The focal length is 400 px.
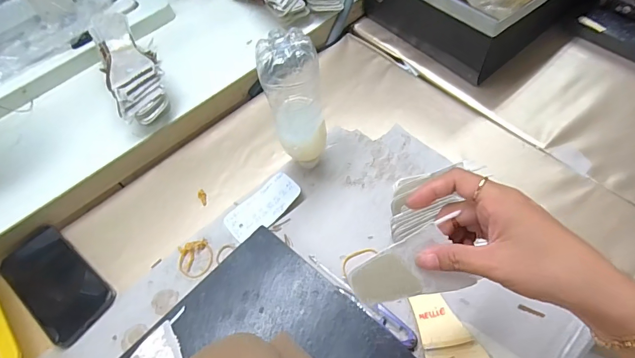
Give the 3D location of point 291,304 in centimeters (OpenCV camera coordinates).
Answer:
(-2.8, 13.7, 43.1)

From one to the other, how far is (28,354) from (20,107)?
37.2 cm

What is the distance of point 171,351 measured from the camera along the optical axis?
413mm

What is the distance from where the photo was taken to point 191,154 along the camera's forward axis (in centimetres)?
58.5

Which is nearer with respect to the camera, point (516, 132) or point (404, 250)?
point (404, 250)

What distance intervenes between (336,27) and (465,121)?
0.271 m

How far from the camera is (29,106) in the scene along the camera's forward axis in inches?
24.40

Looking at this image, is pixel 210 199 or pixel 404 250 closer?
pixel 404 250

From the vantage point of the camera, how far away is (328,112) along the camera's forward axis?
1.947 feet

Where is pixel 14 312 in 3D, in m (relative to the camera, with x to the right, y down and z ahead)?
(-0.356, 0.156, 0.464)

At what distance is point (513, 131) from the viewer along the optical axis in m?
0.542

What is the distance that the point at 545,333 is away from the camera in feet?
1.322

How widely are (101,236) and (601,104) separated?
69.6cm

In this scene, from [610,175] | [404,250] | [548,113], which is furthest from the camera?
[548,113]

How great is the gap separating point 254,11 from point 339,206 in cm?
39.5

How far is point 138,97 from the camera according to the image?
0.538 meters

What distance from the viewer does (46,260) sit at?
74.6 cm

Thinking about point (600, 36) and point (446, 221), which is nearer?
point (446, 221)

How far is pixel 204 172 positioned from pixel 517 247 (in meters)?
0.426

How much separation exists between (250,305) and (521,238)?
0.946 ft

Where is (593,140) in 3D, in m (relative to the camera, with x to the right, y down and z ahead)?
(0.366, -0.052, 0.525)

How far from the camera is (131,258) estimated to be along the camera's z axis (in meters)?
0.495

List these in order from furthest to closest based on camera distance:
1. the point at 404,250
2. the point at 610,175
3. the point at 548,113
the point at 548,113
the point at 610,175
the point at 404,250
